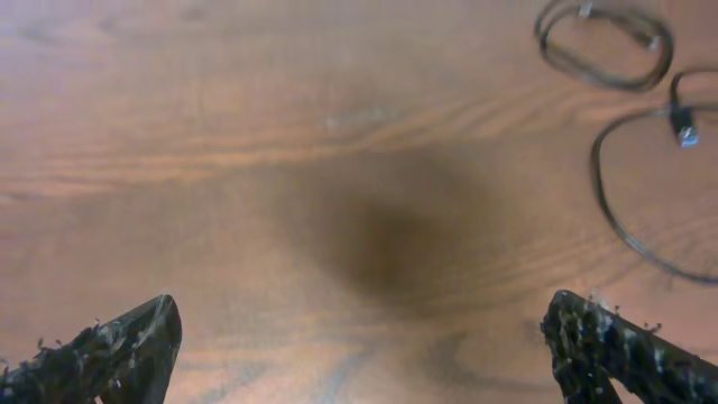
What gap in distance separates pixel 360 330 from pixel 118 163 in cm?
29.1

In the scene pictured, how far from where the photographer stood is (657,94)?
0.40 meters

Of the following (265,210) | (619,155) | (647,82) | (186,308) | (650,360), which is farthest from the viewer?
(647,82)

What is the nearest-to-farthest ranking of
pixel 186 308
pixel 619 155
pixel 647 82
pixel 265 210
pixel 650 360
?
pixel 650 360
pixel 186 308
pixel 265 210
pixel 619 155
pixel 647 82

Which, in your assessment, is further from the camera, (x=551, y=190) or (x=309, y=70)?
(x=309, y=70)

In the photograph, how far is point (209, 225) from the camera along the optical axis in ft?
1.10

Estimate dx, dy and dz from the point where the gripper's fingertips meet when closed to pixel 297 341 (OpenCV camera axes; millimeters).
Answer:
(-46, 77, 194)

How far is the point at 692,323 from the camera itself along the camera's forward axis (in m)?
0.29

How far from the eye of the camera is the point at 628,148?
36.6 cm

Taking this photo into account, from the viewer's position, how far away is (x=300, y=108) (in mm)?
393

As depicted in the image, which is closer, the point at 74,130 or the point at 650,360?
the point at 650,360

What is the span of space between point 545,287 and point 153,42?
0.51 meters

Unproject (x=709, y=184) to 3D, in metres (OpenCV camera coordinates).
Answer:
(0.340, -0.015, 0.347)

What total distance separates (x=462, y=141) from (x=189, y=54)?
0.33 meters

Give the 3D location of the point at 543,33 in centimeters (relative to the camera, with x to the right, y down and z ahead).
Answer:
(23.0, -20.5, 44.2)

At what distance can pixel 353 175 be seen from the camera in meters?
0.35

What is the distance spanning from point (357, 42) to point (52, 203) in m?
0.36

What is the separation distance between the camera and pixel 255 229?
33.2 centimetres

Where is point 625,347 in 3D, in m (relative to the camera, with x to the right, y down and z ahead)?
(0.051, 0.028, 0.069)

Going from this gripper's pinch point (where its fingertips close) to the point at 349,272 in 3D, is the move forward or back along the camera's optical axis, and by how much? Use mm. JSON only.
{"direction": "forward", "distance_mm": 219}

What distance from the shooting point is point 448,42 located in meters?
0.44

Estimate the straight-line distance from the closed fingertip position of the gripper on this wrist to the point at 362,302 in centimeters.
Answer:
21.3

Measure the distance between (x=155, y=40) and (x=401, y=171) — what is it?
34.4cm

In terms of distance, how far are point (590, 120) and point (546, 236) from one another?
0.493 feet

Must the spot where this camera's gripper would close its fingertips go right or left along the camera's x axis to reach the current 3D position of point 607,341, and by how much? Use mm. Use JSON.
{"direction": "right", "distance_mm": 51}

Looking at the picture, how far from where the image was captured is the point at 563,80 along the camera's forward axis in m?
0.41

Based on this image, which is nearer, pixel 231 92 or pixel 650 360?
pixel 650 360
